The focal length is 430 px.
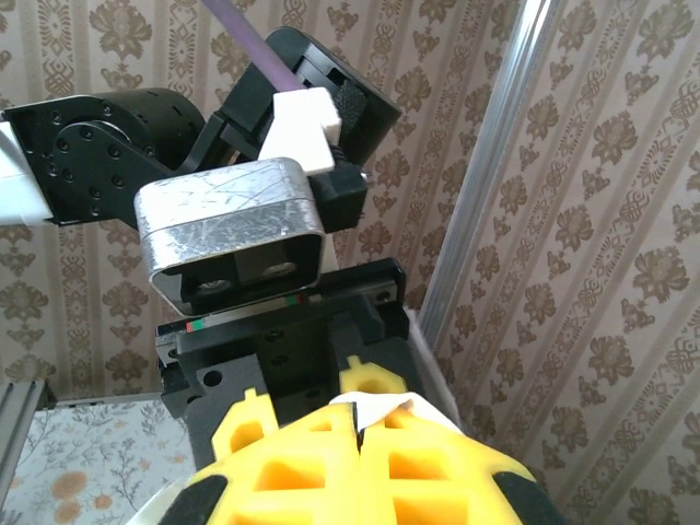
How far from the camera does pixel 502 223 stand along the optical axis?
78.3 cm

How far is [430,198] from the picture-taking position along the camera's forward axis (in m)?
0.816

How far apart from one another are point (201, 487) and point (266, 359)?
0.307 ft

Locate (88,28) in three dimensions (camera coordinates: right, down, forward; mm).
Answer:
(-329, -289, 523)

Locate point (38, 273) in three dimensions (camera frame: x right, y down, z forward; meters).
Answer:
(-0.467, 0.018, 0.627)

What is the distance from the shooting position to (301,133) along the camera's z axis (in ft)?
0.371

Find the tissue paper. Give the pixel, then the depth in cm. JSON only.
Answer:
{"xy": [366, 406], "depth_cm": 8.7}

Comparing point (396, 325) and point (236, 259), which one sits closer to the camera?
point (236, 259)

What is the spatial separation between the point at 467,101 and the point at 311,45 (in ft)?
2.083

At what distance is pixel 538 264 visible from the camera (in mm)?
708

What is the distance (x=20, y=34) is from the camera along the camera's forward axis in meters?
0.505

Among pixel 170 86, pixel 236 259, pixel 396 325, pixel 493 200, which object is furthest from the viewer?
pixel 493 200

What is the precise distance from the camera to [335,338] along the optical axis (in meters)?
0.147

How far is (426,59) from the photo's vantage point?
0.683m

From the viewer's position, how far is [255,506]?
0.189 feet

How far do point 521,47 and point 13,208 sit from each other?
744 millimetres

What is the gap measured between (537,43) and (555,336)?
479 mm

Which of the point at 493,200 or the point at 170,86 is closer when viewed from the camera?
the point at 170,86
